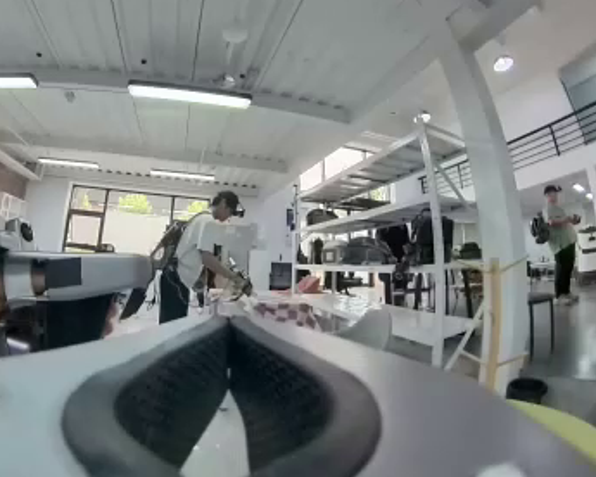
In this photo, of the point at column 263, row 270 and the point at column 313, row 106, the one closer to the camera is the point at column 313, row 106.
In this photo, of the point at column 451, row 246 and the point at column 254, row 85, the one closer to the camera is the point at column 451, row 246.
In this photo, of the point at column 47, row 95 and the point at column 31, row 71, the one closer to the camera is the point at column 31, row 71.
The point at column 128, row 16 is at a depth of five feet.
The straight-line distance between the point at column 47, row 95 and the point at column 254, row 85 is ten feet.
